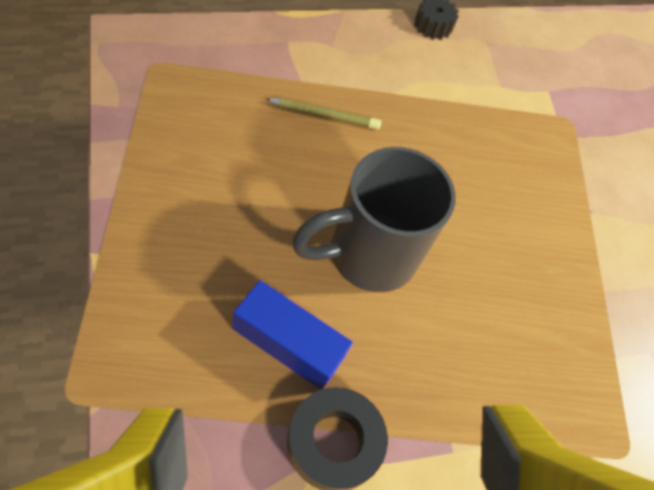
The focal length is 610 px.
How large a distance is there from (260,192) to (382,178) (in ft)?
0.328

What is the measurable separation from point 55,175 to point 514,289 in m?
0.995

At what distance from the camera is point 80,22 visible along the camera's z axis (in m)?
1.379

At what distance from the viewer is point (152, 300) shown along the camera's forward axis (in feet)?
1.373

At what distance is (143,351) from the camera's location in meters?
0.400

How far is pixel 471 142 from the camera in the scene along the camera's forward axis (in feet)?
1.744

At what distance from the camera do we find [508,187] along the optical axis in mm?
513

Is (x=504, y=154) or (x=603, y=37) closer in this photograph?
(x=504, y=154)

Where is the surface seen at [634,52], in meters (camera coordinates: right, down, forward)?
(0.302, -0.189, 0.619)

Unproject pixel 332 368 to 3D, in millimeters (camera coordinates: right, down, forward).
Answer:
(3, 78, 381)

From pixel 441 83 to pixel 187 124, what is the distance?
0.232 meters

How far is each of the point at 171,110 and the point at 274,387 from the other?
0.248 metres

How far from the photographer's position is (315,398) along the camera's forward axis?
1.257ft

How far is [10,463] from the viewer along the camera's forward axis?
91.5 cm

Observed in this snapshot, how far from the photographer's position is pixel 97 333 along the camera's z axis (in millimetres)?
401
